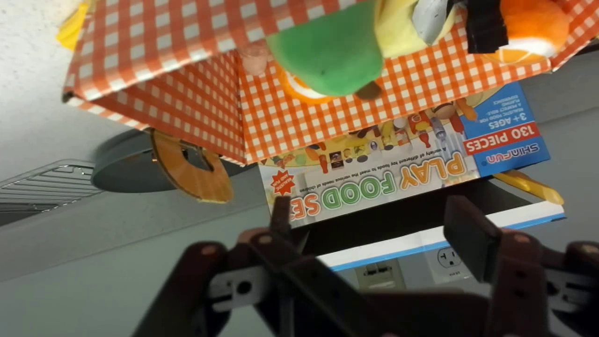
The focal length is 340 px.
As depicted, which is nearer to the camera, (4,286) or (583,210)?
(583,210)

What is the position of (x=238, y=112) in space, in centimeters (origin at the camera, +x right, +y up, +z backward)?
(-5.4, 4.9, -29.1)

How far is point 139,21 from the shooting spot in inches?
5.03

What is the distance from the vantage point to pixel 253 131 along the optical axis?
292 millimetres

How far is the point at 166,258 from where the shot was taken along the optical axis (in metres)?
0.657

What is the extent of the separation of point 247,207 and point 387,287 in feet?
0.897

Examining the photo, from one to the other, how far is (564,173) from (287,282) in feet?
1.890

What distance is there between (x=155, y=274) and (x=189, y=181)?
1.829 feet

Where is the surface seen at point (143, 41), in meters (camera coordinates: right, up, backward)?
(-0.057, 0.046, -0.123)

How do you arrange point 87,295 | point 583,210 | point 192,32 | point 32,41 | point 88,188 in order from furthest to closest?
point 87,295
point 88,188
point 583,210
point 32,41
point 192,32

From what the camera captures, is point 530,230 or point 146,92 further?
point 530,230

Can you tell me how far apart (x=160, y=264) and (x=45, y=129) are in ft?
1.234

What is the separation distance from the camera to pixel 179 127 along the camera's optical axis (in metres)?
0.199

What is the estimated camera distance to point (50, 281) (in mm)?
707

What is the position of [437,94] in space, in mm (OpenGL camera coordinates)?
(107, 59, -271)

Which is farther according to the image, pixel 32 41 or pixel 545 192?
pixel 545 192

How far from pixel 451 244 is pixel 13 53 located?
30.2cm

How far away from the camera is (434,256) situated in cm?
53.4

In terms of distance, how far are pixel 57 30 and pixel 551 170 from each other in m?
0.617

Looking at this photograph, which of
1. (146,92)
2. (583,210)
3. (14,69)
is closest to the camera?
(146,92)

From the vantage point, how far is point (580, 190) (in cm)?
50.9

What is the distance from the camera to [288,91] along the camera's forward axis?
0.264 m

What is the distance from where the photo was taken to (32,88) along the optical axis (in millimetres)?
282
